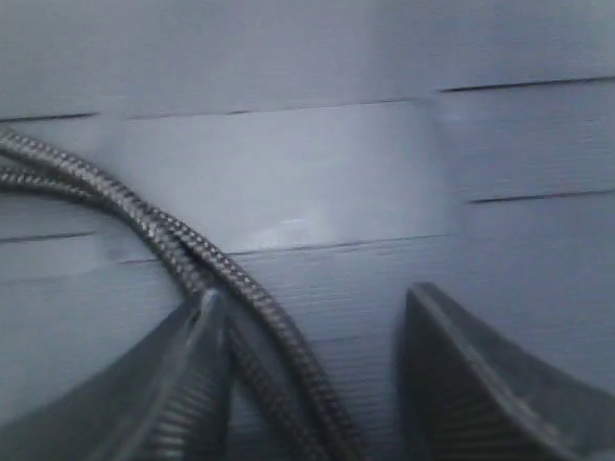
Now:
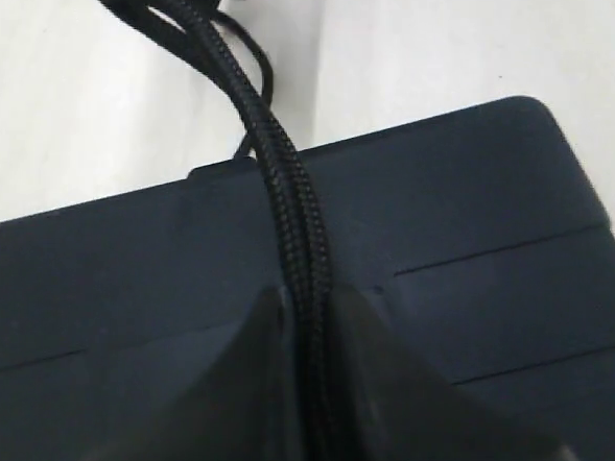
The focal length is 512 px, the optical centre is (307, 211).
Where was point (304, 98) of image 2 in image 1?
out of view
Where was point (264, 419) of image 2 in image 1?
on the gripper
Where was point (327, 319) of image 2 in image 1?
on the gripper
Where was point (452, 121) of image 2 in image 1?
out of view
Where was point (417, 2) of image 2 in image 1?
out of view
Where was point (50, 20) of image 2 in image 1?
out of view
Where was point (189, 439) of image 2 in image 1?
on the gripper
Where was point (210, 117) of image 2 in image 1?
out of view
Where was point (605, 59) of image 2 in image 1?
out of view
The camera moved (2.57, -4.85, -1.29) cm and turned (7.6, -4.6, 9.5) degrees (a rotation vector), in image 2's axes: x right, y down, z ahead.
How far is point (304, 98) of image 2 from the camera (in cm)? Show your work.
In image 1: out of view, so can't triangulate
Depth ~ 29.8 cm
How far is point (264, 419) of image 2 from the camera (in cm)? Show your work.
In image 1: it moves with the camera, so can't triangulate
Depth ~ 6.4 cm
